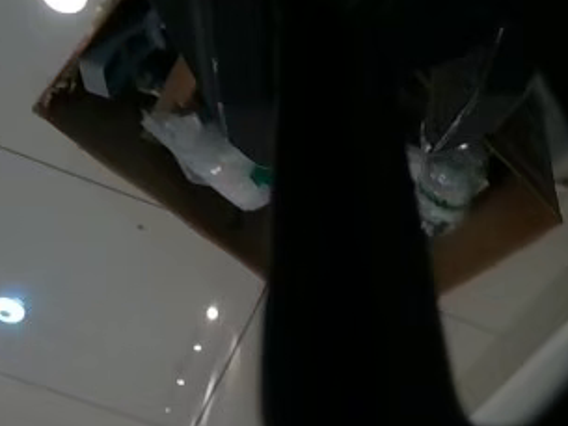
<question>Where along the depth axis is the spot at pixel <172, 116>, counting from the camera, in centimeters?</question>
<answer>65.4</answer>
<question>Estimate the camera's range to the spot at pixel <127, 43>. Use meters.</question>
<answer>0.675</answer>
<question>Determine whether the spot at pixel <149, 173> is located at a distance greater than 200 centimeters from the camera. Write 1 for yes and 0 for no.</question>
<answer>0</answer>
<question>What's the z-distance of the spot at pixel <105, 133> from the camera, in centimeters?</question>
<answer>72.5</answer>
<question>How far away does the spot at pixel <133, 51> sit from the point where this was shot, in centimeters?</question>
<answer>68.7</answer>
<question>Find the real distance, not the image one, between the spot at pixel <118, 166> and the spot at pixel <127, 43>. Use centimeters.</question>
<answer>12.0</answer>
